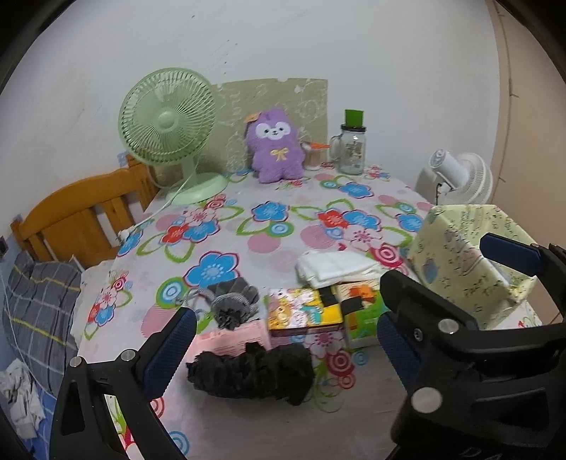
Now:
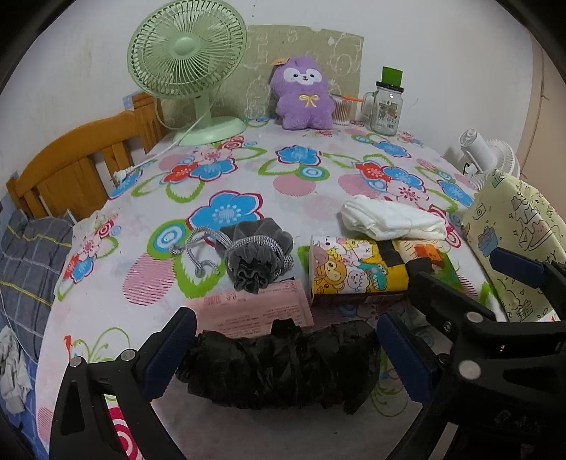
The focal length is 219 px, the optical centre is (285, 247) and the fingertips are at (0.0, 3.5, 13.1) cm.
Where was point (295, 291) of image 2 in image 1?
[259, 328]
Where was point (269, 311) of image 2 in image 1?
[241, 342]
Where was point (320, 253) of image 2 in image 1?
[274, 301]
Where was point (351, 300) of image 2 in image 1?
[297, 332]
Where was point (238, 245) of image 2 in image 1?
[218, 300]
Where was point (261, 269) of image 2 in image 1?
[234, 315]
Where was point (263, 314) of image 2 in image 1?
[237, 343]
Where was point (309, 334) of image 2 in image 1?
[266, 351]
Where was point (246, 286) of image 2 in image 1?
[225, 326]
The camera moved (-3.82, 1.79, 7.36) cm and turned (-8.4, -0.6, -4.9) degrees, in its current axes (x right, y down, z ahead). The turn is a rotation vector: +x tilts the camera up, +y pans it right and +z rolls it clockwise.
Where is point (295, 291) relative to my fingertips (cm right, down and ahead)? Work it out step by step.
Match in image 1: (259, 328)
Lens distortion: too large to triangulate
Depth by eye ≈ 15.2 cm
Right of the camera = (x - centre x) · depth / focal length = (295 - 285) · 15.2 / 219 = 0.7 cm
Down from the camera = (y - centre y) · depth / focal length = (291 - 247) · 15.2 / 219 = 3.1 cm
Offset = (right, down, depth) - fingertips = (0.7, 3.1, 15.2) - (0.0, 3.5, 13.1) = (0.7, -0.4, 2.1) cm
Between the fingers? no
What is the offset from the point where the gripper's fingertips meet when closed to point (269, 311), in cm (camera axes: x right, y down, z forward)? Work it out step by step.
Match in image 1: (241, 342)
Lens distortion: too large to triangulate
Depth by eye ≈ 14.1 cm
Right of the camera ≈ -1.1 cm
Down from the camera ≈ 4.3 cm
Offset = (right, down, depth) - fingertips = (-1.1, 4.3, 14.1) - (0.0, 3.5, 13.1) = (-1.1, 0.8, 1.0) cm
Between the fingers? maybe
